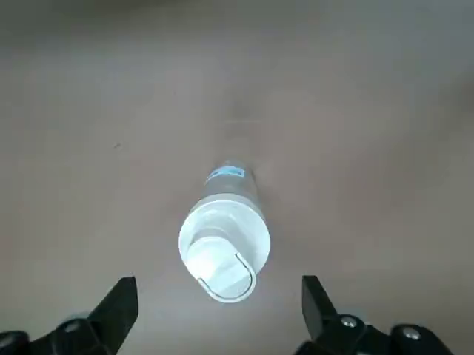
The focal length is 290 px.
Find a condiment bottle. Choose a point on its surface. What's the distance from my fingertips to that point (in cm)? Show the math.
Where the fingertips would meet: at (222, 279), depth ≈ 15.6 cm
Condiment bottle: at (224, 244), depth ≈ 15.2 cm
Forward = object depth − fingertip depth = 15.2 − 15.6 = -0.4 cm
Right of the fingertips ≈ 0.2 cm
Down from the fingertips ≈ -2.0 cm
Straight-line distance = √(forward² + right² + down²) = √((-0.4)² + 0.2² + (-2.0)²) = 2.0 cm
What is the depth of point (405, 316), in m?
0.443
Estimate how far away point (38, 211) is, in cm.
41.3
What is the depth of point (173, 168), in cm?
40.2
